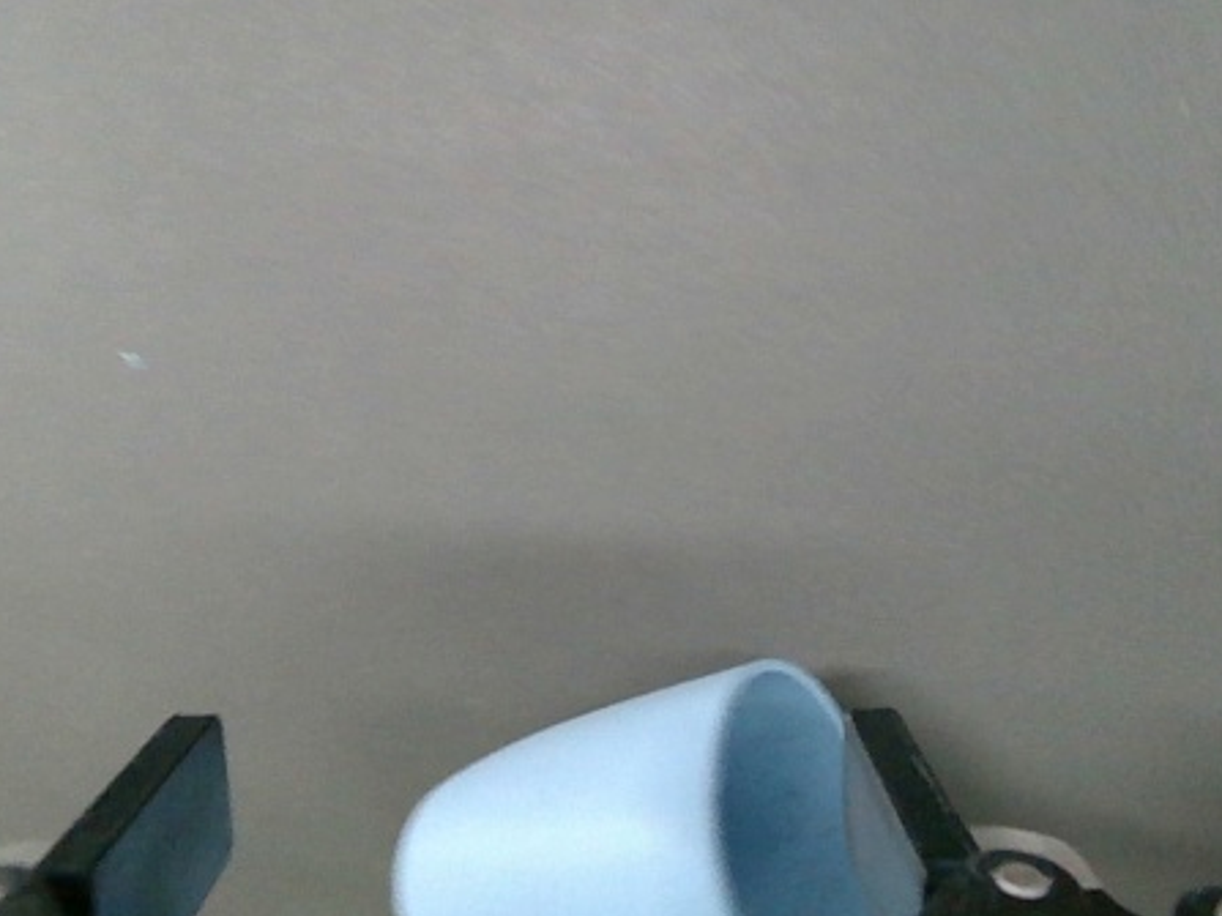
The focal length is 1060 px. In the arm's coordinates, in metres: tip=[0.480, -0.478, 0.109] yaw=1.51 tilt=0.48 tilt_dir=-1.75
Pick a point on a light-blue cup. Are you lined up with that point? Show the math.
Light-blue cup: pixel (682, 854)
Spot straight below the gripper: (788, 601)
Offset right in the image ~ 0.005 m (measured parallel to the ground, though from here the point appears left of the landing spot)
Offset up in the image ~ -0.030 m
Image right, in the arm's axes = (cos(yaw), sin(yaw)) = (cos(1.51), sin(1.51)) = (0.061, 0.998)
Image up, in the arm's axes = (-sin(yaw), cos(yaw)) = (-0.998, 0.061)
Move = offset right * image right + offset up * image up = 0.005 * (0.061, 0.998) + (-0.030) * (-0.998, 0.061) = (0.030, 0.003) m
Goal = tip + move = (0.480, -0.478) + (0.030, 0.003) = (0.510, -0.475) m
Length of the move = sqrt(0.030**2 + 0.003**2) = 0.030 m
Lined up (within 0.02 m)? 0.030 >= 0.02, so no
